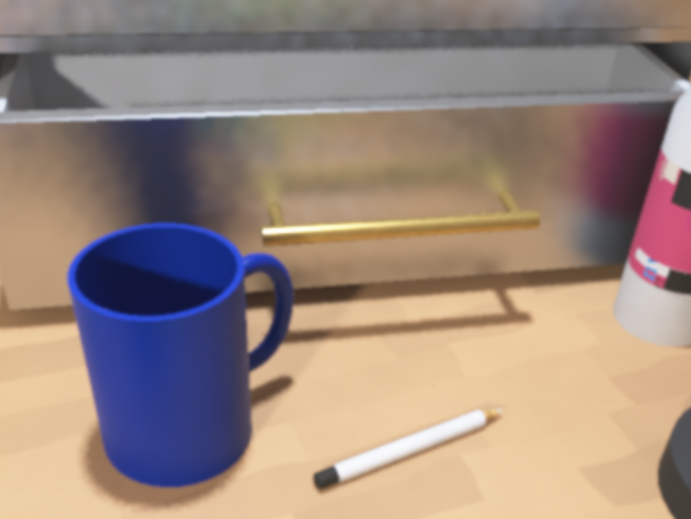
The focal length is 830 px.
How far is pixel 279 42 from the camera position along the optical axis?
20.86 inches

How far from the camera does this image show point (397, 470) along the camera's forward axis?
41.7 centimetres

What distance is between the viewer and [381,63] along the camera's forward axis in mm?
635

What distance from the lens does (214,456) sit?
40.2 cm

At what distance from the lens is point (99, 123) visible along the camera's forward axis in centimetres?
44.5

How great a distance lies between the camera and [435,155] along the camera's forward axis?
0.491 m

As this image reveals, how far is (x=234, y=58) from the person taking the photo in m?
0.613

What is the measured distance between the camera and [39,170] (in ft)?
1.485
